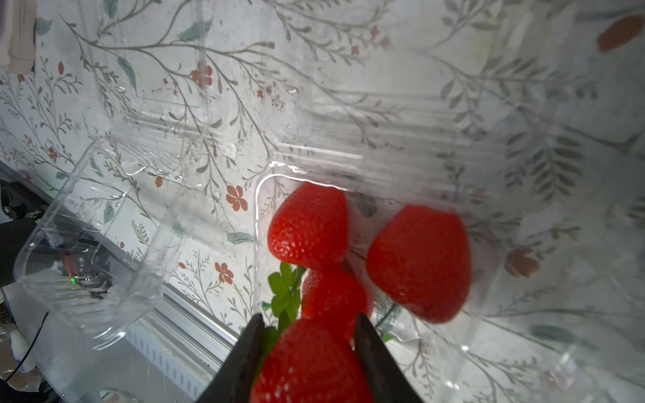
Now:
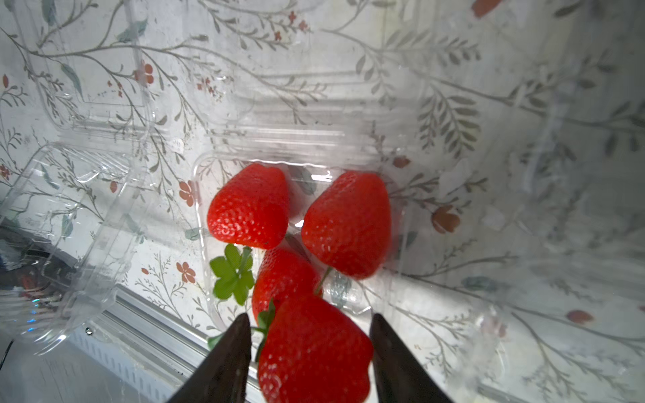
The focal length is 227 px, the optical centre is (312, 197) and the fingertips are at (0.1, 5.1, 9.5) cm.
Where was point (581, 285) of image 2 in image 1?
out of view
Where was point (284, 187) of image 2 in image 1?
[345, 209]
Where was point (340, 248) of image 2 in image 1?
[408, 284]
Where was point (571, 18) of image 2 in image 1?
out of view
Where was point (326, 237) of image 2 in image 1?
[393, 271]
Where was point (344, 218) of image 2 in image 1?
[416, 255]
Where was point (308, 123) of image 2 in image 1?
[377, 144]
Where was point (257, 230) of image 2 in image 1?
[315, 253]
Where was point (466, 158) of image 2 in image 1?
[558, 203]
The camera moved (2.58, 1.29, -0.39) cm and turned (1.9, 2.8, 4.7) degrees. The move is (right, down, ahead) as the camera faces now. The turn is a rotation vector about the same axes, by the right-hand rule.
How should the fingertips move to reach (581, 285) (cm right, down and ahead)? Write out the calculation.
In image 1: out of view, so can't triangulate
Estimated depth: about 9.4 cm
Right of the camera: about 11.2 cm
Down from the camera: about 3.4 cm
From the fingertips = (right, down, depth) - fingertips = (11.2, 3.4, 9.4) - (0.1, 5.1, 9.5) = (11.1, -1.7, -0.1) cm
Would the fingertips close on that exact spot? no
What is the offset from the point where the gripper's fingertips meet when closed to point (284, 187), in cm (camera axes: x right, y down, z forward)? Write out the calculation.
In image 1: (345, 209)
Lens distortion: small
With the camera's turn undone = (345, 209) rotated by (-1.9, -2.8, -4.7) degrees = (335, 214)
Shift in x = 335 - 284 = 51 px
Pixels from centre = 335 - 312 = 23 px
Depth = (focal length * move right - pixels from centre * move ahead) / shift = (227 * 2.58 - 23 * (-0.39)) / 51 = (585.66 - (-8.97)) / 51 = 594.63 / 51 = 11.7 cm
Right of the camera = (x - centre x) * depth / focal length = (284 - 312) * 11.7 / 227 = -1.4 cm
Down from the camera = (y - centre y) * depth / focal length = (187 - 197) * 11.7 / 227 = -0.5 cm
From the fingertips = (right, down, depth) - fingertips = (-1.4, -0.5, 11.7) - (0.1, 5.1, 9.5) = (-1.5, -5.6, 2.2) cm
Would the fingertips close on that exact spot? no
